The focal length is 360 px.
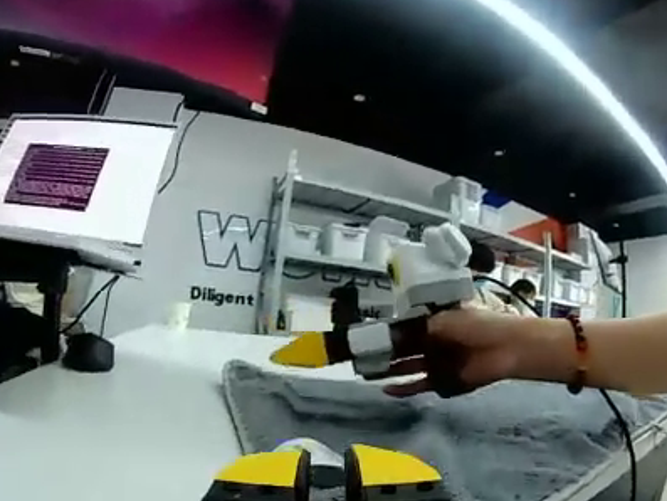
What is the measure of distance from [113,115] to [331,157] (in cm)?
207.8

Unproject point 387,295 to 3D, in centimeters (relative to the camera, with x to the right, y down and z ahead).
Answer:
(52.2, 42.5, 340.1)

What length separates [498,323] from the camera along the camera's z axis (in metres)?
0.264

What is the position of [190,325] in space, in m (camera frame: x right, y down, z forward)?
(-1.147, 0.582, 2.645)

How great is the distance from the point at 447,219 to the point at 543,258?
1.659 meters

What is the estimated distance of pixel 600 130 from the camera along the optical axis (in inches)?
103.08

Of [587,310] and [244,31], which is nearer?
[244,31]

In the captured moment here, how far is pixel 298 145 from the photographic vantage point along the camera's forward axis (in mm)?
3278

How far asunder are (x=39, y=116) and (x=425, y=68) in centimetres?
260.9

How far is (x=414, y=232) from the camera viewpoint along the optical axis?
3.550 meters

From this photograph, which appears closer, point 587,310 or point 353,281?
point 353,281

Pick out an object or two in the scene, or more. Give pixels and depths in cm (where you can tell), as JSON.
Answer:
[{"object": "grey towel", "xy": [499, 432], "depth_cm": 23.1}, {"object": "laptop", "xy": [64, 174], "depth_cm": 41.6}, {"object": "white table", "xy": [64, 441], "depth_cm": 13.0}, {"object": "white label", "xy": [294, 448]}]

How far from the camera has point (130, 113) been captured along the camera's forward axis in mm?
2498

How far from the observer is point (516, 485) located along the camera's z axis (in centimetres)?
13.8

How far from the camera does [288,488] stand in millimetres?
77

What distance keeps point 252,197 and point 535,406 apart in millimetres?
2924

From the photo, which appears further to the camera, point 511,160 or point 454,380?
point 511,160

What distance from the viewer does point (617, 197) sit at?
11.968ft
